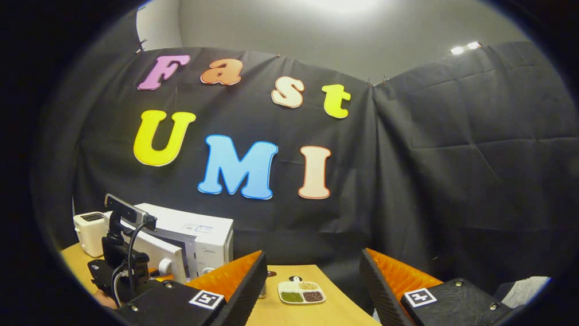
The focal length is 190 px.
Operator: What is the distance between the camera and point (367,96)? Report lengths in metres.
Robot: 1.129 m
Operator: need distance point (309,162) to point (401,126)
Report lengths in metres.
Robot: 0.563 m
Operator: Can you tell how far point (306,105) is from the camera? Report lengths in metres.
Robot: 0.999 m
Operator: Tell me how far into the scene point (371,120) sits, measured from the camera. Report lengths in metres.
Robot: 1.039 m
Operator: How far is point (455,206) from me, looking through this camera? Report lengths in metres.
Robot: 0.500 m
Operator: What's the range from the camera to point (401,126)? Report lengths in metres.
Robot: 0.859 m
